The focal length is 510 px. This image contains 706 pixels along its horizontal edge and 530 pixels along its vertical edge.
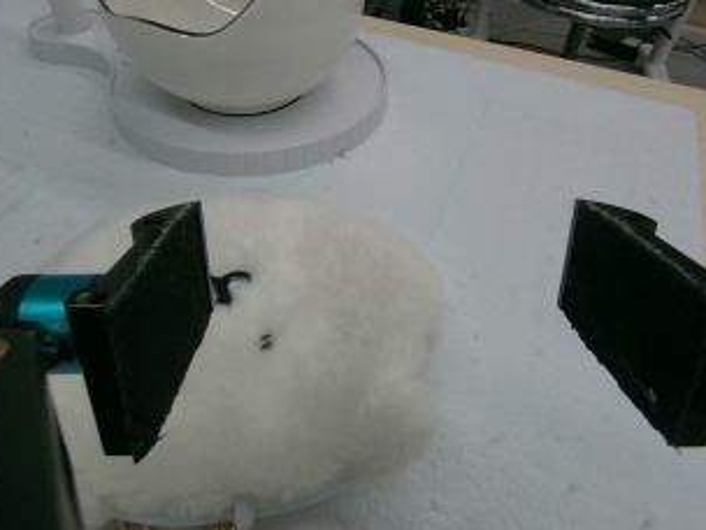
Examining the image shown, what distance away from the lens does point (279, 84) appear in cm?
24.7

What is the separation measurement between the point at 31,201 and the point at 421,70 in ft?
0.823

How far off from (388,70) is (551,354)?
0.231 metres

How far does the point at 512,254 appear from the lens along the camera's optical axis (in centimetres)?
22.8

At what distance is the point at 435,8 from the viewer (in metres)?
1.819

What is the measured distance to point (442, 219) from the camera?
0.794 ft

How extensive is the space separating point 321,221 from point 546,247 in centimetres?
10.4

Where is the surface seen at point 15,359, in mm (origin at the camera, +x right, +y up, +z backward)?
(-45, -12, -65)

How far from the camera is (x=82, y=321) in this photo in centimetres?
7.2

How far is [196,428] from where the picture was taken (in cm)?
16.8

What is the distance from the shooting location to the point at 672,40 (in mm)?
1574

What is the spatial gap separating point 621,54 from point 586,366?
74.89 inches

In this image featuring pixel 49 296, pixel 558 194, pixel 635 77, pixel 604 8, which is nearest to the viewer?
pixel 49 296

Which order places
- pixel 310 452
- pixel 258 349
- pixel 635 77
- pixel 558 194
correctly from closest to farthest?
pixel 310 452
pixel 258 349
pixel 558 194
pixel 635 77

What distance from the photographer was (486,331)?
0.198 metres

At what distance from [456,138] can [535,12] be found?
1997 mm

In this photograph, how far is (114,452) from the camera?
78 millimetres

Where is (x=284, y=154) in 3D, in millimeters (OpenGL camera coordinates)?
(-35, 56, -257)

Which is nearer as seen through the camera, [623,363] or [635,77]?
[623,363]

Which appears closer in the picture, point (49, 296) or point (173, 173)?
point (49, 296)

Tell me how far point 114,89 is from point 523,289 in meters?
0.250

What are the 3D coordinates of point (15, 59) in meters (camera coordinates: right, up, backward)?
(-0.230, 0.140, -0.335)

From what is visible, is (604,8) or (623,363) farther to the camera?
(604,8)
